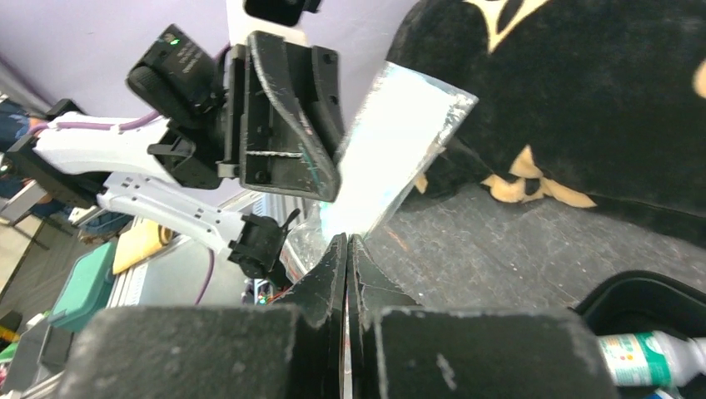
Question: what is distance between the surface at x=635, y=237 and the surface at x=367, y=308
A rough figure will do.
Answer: 0.49 metres

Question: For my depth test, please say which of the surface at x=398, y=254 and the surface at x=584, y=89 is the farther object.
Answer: the surface at x=398, y=254

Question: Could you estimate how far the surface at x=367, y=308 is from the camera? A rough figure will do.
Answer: 0.08 metres

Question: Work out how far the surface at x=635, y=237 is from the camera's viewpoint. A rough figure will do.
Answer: 0.43 metres

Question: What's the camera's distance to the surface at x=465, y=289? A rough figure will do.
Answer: 0.49 metres

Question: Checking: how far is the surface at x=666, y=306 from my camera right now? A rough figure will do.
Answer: 0.34 metres

